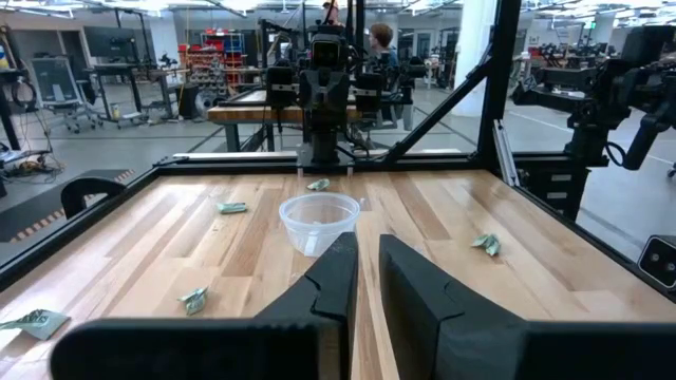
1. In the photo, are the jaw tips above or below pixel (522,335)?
above
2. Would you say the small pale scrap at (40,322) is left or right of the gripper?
left
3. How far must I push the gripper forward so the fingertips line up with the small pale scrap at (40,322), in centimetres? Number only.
16.6
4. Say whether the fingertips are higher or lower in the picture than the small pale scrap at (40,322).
higher
